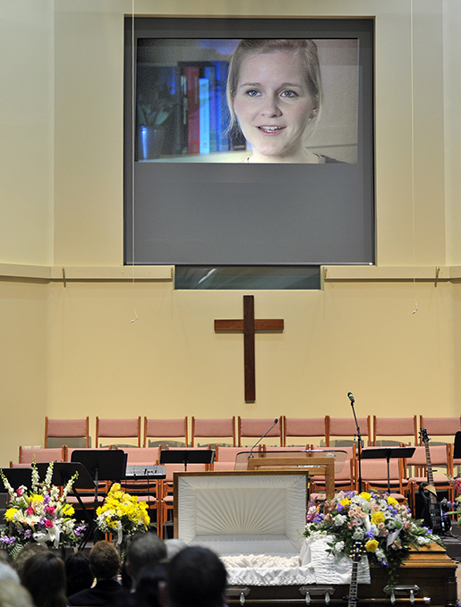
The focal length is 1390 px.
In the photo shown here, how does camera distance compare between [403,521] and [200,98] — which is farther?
[200,98]

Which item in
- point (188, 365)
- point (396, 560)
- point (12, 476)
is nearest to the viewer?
point (396, 560)

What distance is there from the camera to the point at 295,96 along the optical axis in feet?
67.4

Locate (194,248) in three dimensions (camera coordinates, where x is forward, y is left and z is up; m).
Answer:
(20.33, 0.52, 0.80)

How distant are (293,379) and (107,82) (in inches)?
197

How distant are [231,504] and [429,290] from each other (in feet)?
37.5

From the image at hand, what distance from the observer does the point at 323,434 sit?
59.5ft

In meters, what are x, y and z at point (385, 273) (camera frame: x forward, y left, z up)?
(19.69, -2.20, 0.43)

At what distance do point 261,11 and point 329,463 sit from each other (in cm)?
1163

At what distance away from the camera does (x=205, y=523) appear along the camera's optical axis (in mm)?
8881

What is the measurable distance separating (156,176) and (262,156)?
63.5 inches

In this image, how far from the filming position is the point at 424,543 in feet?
26.6

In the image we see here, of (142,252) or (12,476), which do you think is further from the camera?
(142,252)

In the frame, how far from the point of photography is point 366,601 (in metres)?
7.55

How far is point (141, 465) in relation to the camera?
575 inches

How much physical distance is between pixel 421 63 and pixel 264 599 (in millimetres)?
13730

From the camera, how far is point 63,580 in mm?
4621

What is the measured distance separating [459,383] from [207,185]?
184 inches

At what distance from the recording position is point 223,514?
888cm

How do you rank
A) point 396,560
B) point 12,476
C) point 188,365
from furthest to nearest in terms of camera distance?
point 188,365, point 12,476, point 396,560

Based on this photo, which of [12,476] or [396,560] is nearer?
[396,560]

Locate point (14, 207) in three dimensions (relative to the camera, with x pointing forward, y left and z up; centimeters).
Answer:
(1861, 289, 128)

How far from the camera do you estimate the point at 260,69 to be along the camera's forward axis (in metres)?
20.6
